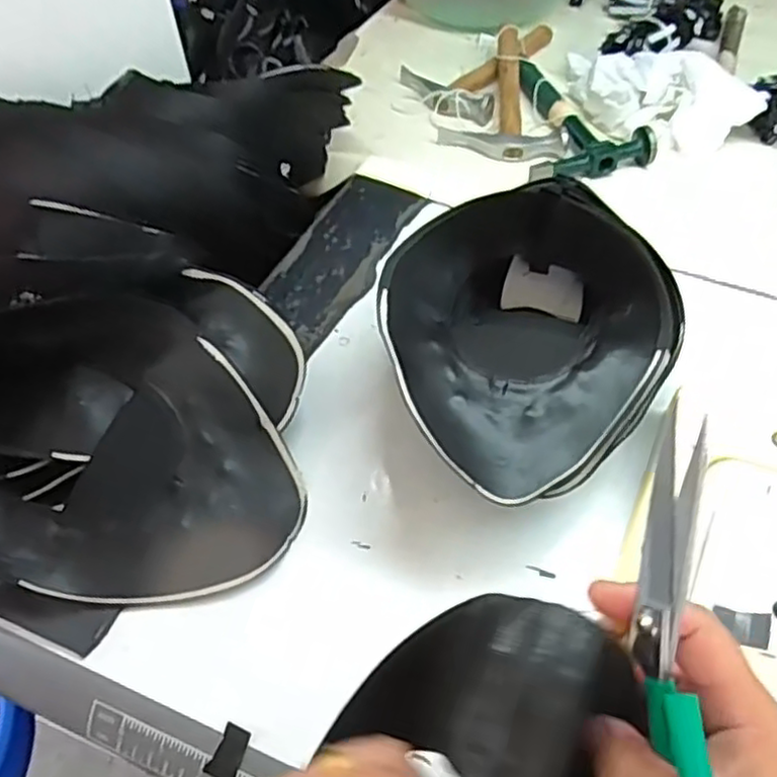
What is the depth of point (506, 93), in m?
0.80
